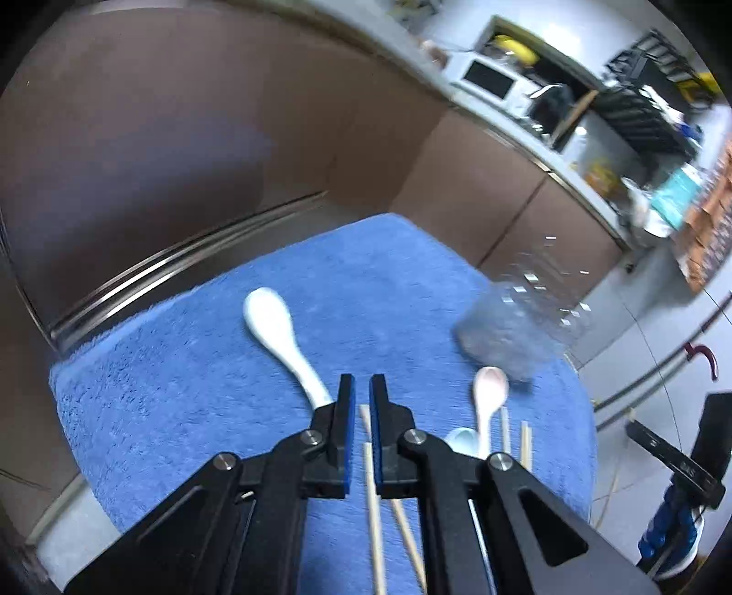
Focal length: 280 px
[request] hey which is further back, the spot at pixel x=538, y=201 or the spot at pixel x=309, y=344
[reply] The spot at pixel x=538, y=201
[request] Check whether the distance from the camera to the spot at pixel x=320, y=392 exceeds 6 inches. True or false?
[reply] True
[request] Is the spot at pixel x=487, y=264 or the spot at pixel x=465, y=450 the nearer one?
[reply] The spot at pixel x=465, y=450
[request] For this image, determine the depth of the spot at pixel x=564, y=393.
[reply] 15 inches
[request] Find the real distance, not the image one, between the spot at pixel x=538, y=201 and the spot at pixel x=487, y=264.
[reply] 13 inches
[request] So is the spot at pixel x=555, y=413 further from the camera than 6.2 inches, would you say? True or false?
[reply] True
